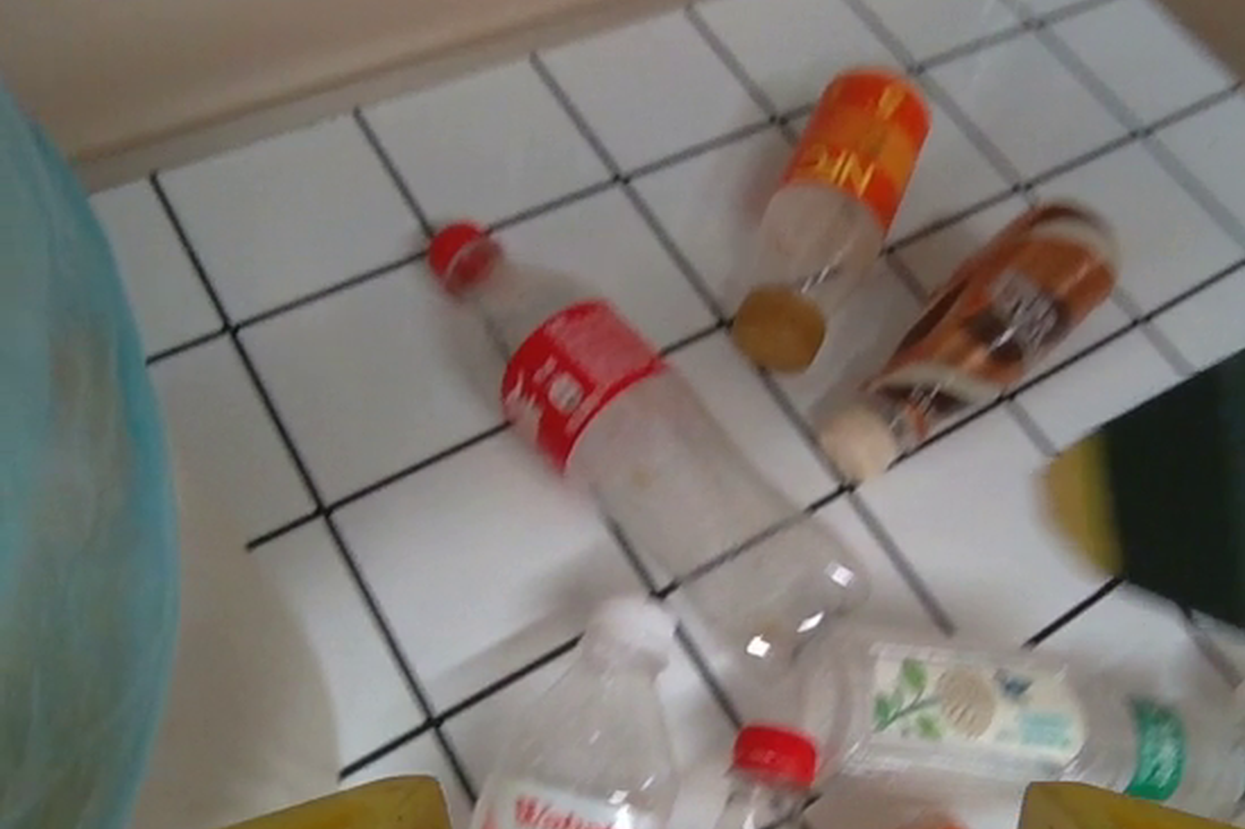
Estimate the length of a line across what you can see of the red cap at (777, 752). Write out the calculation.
Physical size ≈ 2.8 cm
Opposite edges: (737, 742), (815, 763)
Size in the image = √((815 − 737)² + (763 − 742)²) = 81 px
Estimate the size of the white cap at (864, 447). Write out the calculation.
Physical size ≈ 3.0 cm
Opposite edges: (838, 415), (882, 470)
Size in the image = √((882 − 838)² + (470 − 415)²) = 70 px
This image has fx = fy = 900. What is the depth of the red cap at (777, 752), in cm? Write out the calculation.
Depth = focal length × physical size ÷ size in the image = 900 × 2.8 ÷ 81 = 31.1 cm
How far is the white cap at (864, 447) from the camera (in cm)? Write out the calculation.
Depth = focal length × physical size ÷ size in the image = 900 × 3.0 ÷ 70 = 38.6 cm
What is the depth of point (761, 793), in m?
0.323
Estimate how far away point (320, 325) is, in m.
0.400
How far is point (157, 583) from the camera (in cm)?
12.9
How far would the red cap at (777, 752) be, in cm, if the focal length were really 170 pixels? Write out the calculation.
Depth = focal length × physical size ÷ size in the image = 170 × 2.8 ÷ 81 = 5.9 cm
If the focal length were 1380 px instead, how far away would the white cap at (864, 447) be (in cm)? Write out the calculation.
Depth = focal length × physical size ÷ size in the image = 1380 × 3.0 ÷ 70 = 59.1 cm
